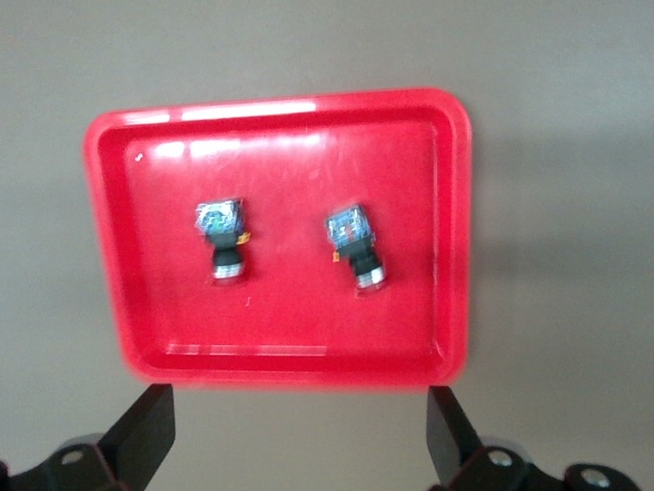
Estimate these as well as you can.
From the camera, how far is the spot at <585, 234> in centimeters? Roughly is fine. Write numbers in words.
thirty-eight centimetres
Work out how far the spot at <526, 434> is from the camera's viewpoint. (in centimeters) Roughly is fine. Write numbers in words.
forty-three centimetres
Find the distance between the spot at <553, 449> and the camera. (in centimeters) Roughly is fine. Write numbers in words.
forty-three centimetres
